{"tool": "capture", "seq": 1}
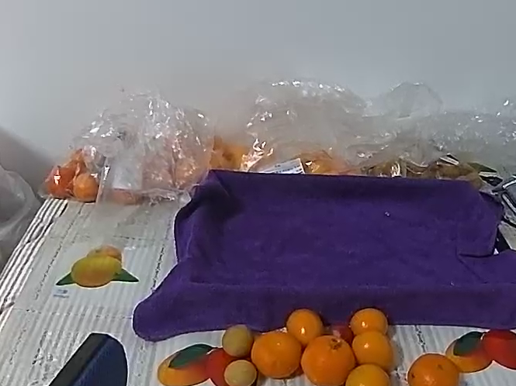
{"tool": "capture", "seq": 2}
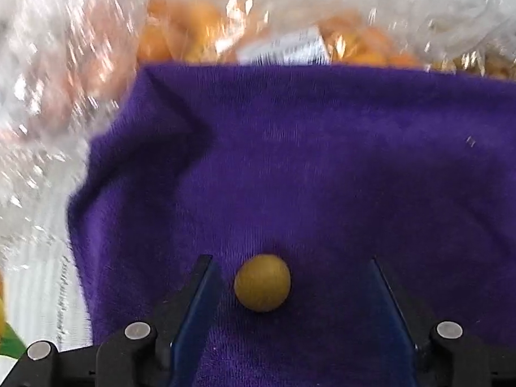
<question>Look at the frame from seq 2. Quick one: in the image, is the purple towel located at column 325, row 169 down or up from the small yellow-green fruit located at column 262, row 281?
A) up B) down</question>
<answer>A) up</answer>
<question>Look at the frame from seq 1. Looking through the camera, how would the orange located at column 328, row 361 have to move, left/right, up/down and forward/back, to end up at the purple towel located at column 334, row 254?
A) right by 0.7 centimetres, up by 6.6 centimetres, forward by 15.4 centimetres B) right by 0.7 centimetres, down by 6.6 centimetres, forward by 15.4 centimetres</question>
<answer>A) right by 0.7 centimetres, up by 6.6 centimetres, forward by 15.4 centimetres</answer>
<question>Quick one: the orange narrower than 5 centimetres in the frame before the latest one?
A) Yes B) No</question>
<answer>A) Yes</answer>
